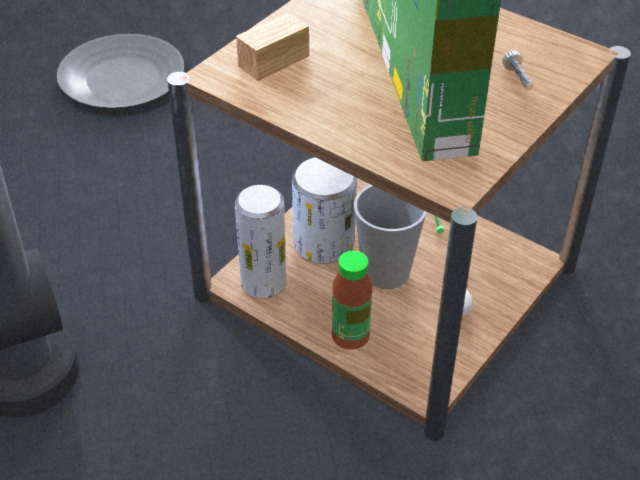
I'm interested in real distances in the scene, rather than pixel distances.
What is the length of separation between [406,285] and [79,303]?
381 millimetres

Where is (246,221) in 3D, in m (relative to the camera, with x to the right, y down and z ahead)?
(-0.078, -0.020, 1.086)

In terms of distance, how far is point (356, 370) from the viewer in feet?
3.60

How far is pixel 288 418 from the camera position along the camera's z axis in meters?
1.07

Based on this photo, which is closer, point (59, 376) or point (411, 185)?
point (411, 185)

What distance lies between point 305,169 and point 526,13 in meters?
0.65

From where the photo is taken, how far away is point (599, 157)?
1096 mm

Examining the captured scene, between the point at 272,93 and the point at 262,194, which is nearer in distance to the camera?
the point at 272,93

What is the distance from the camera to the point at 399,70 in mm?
938

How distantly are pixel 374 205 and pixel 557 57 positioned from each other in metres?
0.28

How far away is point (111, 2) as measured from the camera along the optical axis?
5.417 feet

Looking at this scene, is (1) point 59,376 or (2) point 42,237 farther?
(2) point 42,237

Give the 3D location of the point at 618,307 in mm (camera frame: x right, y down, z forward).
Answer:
(347, 78, 1185)

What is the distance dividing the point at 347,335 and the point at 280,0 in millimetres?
747

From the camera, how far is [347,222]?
1175mm

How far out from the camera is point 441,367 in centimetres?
96.9

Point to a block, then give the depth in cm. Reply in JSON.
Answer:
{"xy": [272, 46], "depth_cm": 96.4}

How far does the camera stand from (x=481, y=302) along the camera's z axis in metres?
1.17

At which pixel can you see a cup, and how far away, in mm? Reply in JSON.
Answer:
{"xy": [387, 244], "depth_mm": 1119}
